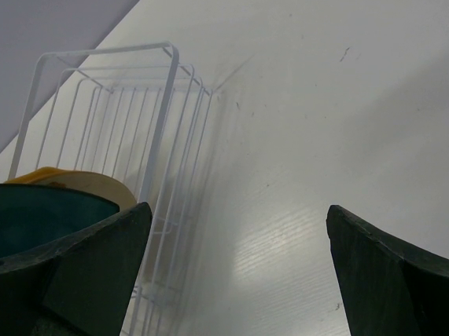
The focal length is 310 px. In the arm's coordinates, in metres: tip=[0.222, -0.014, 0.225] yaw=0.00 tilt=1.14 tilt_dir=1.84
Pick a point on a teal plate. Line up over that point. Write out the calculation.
Teal plate: pixel (34, 214)
Going straight down, the gripper lands at: (346, 223)
Gap right in the picture: about -0.268 m
Gap up in the picture: about 0.007 m
Picture right, in the arm's axes = (cos(yaw), sin(yaw)) = (cos(0.00), sin(0.00)) = (1.000, 0.000)
Picture up, in the arm's axes = (-sin(yaw), cos(yaw)) = (0.000, 1.000)
Move = gap right * picture right + gap up * picture up = -0.268 * (1.000, 0.000) + 0.007 * (0.000, 1.000) = (-0.268, 0.007) m
Target = tip + move = (0.222, -0.014) + (-0.268, 0.007) = (-0.046, -0.007) m
Distance to move = sqrt((-0.268)^2 + 0.007^2) = 0.268 m
Lined up before moving (within 0.02 m)? 0.268 >= 0.02, so no
